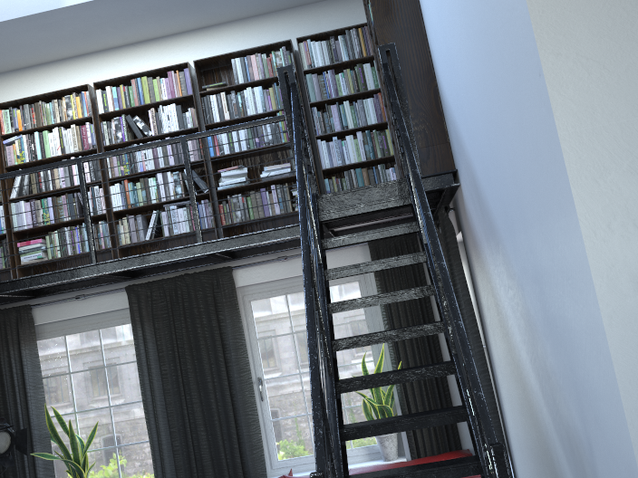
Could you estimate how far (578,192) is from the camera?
2.10m

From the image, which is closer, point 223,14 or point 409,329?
point 409,329

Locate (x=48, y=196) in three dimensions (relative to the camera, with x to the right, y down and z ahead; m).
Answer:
(-2.38, -0.37, 6.96)

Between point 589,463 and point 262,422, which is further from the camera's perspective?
point 262,422

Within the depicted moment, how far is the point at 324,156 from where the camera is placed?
21.6 feet

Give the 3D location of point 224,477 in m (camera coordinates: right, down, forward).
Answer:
(-0.77, 1.93, 6.59)

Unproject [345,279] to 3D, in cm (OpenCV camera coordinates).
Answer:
(22, 34, 687)

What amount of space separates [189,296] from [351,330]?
1.39 meters

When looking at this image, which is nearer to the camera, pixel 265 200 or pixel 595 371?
pixel 595 371

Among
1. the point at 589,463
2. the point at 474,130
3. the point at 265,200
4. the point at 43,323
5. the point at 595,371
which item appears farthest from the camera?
the point at 43,323

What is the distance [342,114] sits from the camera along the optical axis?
6.60m

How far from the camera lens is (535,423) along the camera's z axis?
3650 mm

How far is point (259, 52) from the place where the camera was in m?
6.83

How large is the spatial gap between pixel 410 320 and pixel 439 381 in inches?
20.9

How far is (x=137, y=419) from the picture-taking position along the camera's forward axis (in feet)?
22.9

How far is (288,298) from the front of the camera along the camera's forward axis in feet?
22.7

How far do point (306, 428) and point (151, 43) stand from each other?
11.9 feet

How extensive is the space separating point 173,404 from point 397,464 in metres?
1.89

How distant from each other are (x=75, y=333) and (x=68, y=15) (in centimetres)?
274

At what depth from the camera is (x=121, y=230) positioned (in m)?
6.69

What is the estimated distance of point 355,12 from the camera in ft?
22.7

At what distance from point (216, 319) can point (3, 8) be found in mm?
3016

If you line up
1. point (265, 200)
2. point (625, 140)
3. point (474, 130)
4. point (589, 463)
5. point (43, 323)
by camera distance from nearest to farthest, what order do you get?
1. point (625, 140)
2. point (589, 463)
3. point (474, 130)
4. point (265, 200)
5. point (43, 323)
